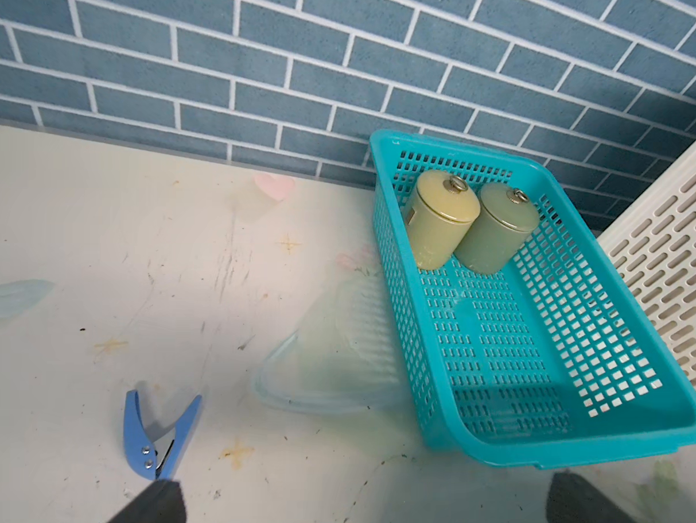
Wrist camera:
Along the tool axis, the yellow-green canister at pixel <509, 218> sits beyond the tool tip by 36.3 centimetres.
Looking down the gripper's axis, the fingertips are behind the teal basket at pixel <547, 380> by 27.1 centimetres.
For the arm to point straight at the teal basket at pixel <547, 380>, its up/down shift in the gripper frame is 22.3 centimetres down.
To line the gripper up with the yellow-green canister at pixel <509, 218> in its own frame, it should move 17.0 centimetres right and 7.5 centimetres down.
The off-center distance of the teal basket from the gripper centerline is 20.7 centimetres right.
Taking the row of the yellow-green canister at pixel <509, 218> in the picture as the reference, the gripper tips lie below it.
